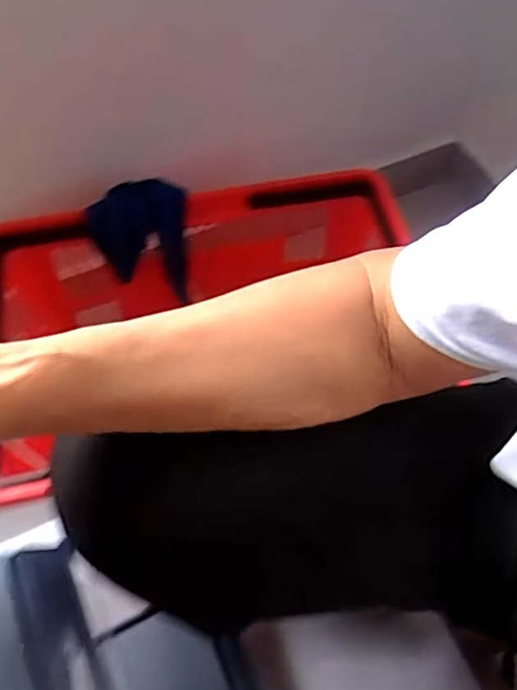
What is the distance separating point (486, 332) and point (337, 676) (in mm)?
483

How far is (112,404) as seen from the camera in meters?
0.289

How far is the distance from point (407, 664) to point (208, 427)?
0.480 m

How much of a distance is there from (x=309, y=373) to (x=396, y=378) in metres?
0.070

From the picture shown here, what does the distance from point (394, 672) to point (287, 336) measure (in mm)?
493

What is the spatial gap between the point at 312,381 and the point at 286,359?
0.87 inches

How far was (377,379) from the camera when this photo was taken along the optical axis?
364 millimetres

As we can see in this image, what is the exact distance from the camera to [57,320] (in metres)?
0.793

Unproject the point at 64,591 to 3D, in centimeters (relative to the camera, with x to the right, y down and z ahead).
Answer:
(-11.5, 14.7, 37.1)

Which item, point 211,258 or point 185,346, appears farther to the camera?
point 211,258

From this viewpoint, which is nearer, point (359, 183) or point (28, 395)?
point (28, 395)

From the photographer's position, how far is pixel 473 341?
1.038ft

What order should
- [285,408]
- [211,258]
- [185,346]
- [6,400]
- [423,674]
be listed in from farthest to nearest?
[211,258]
[423,674]
[285,408]
[185,346]
[6,400]

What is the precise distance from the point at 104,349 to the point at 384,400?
0.603 ft

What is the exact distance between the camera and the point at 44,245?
2.275 ft

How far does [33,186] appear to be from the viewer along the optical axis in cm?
72.4

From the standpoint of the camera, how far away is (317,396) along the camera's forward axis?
1.118 ft

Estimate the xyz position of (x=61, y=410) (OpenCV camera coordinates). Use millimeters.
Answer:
(-88, 29, 276)

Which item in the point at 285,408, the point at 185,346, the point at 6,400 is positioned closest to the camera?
the point at 6,400

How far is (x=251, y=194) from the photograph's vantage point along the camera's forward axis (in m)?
0.704

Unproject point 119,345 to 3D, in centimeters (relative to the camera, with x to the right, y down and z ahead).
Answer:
(-6.5, 0.0, 28.5)

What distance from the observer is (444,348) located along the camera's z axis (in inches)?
13.07
